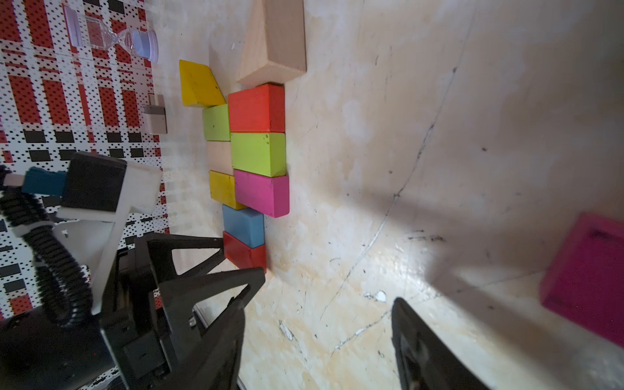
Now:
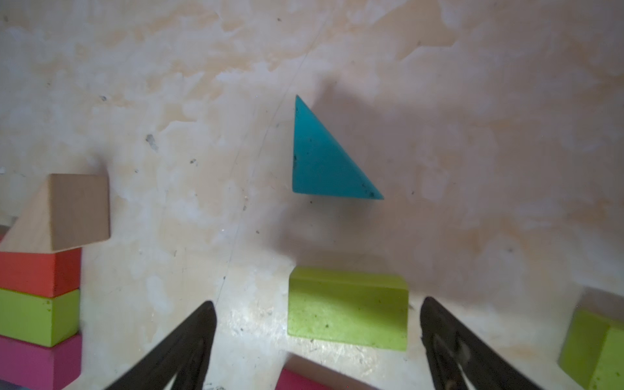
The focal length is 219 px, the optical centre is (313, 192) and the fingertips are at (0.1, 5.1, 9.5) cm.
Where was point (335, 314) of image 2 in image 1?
out of view
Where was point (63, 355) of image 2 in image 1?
[278, 188]
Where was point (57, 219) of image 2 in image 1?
[269, 26]
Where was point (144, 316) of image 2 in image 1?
[341, 151]
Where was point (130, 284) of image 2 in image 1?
[326, 118]
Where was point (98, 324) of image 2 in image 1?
[300, 166]
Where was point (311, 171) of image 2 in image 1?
out of view
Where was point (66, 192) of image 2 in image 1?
[275, 3]
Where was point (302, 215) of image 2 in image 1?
out of view
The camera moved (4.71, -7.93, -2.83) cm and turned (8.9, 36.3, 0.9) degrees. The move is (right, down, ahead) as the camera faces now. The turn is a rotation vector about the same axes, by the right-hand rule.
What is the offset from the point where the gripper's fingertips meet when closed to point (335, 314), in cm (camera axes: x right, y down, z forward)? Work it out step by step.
Same point in image 1: out of view, so can't triangulate
Depth: about 11.0 cm
Right of the camera: about 1.1 cm
Down from the camera: about 5.7 cm
From the fingertips = (right, down, depth) - fingertips = (1.1, 5.7, 11.0) - (0.1, 5.1, 9.5) = (1.0, 0.6, 1.5) cm
Is that point where the fingertips would close? maybe
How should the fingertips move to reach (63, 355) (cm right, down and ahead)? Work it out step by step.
Same point in image 1: (278, 188)
Lens distortion: small, but non-square pixels can throw off triangulation
Depth: about 14.4 cm
Right of the camera: about -16.5 cm
Down from the camera: about 10.1 cm
From the fingertips = (right, down, depth) - fingertips = (-16.5, 10.1, 14.4) - (0.1, 5.1, 9.5) = (-16.6, 5.0, 4.9) cm
Is that point where the fingertips would close? no
